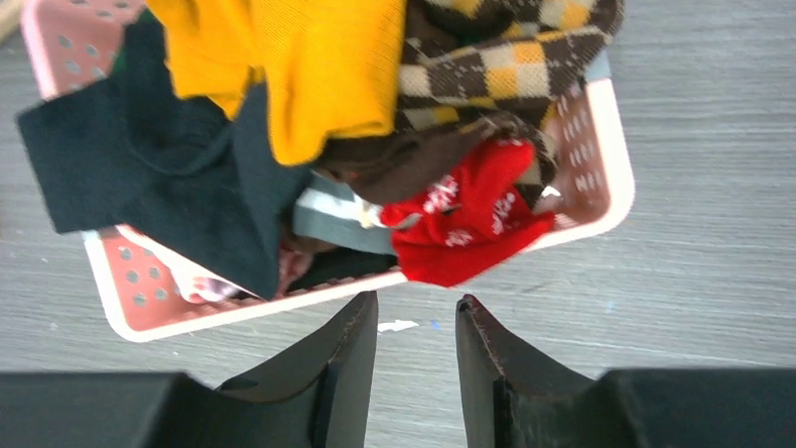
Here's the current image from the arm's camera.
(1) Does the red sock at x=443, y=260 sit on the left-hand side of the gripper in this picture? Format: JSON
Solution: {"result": false}
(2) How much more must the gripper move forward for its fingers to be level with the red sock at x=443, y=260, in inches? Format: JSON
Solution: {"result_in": 1.7}
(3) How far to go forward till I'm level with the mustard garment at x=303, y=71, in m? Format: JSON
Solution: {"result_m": 0.079}
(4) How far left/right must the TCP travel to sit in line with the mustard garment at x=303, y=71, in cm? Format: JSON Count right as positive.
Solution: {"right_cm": -4.3}
